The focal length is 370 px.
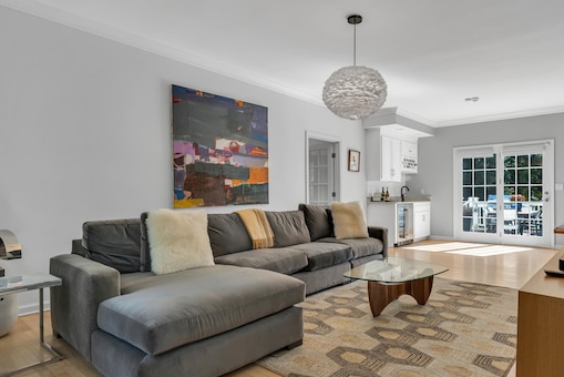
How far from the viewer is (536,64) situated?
4.34 metres

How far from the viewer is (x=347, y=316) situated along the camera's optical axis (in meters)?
2.96

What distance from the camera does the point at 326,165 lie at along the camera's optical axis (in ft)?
21.6

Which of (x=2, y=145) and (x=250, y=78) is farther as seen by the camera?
(x=250, y=78)

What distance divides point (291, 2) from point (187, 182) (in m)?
2.15

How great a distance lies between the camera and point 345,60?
14.1 ft

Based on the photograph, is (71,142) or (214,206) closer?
(71,142)

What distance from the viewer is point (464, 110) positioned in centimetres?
666

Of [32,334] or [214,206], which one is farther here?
[214,206]

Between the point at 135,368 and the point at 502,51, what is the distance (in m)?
4.44

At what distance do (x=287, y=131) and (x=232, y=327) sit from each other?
150 inches

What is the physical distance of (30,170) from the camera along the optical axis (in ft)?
10.3

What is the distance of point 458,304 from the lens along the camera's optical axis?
10.6 feet

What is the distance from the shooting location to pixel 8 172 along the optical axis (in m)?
3.05

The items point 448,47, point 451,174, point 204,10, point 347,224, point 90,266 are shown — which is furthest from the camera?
point 451,174

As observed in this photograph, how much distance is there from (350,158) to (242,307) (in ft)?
16.2

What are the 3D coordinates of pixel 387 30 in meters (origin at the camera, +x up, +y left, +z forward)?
(1.49, -1.00, 3.51)

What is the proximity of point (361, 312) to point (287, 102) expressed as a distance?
11.1 feet

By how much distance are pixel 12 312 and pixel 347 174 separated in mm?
5070

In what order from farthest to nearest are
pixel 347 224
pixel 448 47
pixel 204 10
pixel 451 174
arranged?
pixel 451 174 → pixel 347 224 → pixel 448 47 → pixel 204 10

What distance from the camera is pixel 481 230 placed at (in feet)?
23.6

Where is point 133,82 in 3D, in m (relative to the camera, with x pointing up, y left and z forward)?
(1.05, 1.47, 3.81)

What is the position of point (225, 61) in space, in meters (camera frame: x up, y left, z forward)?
(1.48, 0.65, 4.44)
